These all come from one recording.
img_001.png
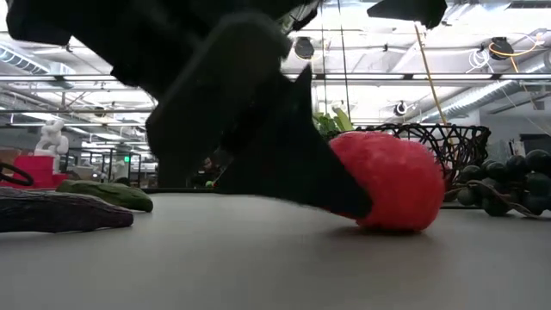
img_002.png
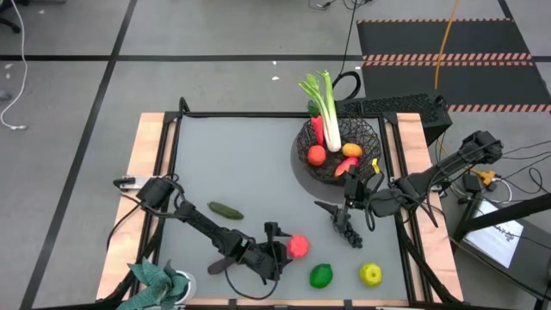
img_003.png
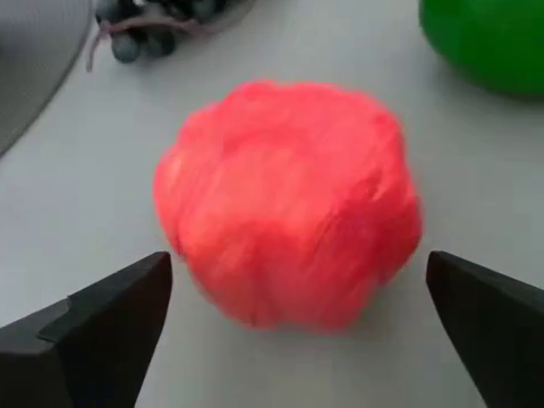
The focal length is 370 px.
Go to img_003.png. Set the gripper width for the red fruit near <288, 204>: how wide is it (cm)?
6.7 centimeters
